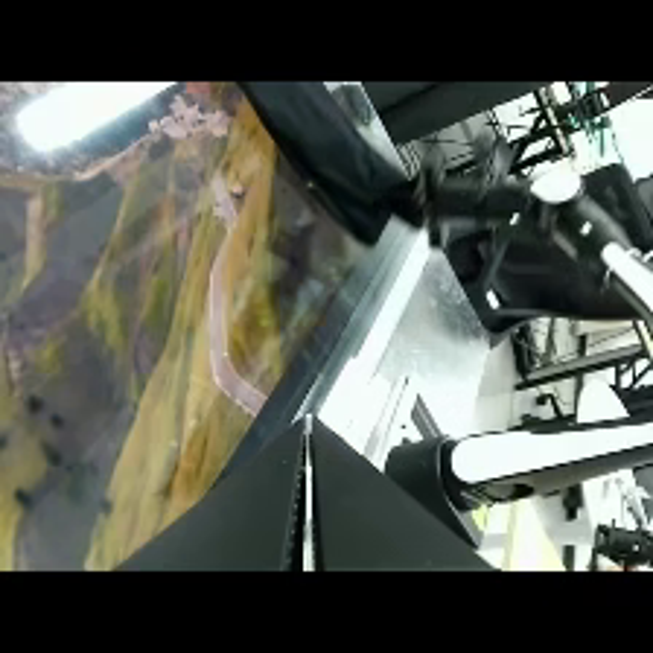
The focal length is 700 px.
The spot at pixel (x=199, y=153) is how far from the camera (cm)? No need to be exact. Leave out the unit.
76
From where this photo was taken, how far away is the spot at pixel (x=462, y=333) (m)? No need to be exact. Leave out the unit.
1.24
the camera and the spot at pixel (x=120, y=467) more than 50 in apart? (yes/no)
No.
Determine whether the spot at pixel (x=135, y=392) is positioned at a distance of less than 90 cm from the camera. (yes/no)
Yes.
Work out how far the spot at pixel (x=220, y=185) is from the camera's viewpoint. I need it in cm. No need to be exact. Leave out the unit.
78
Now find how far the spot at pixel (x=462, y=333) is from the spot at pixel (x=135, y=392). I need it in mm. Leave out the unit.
771
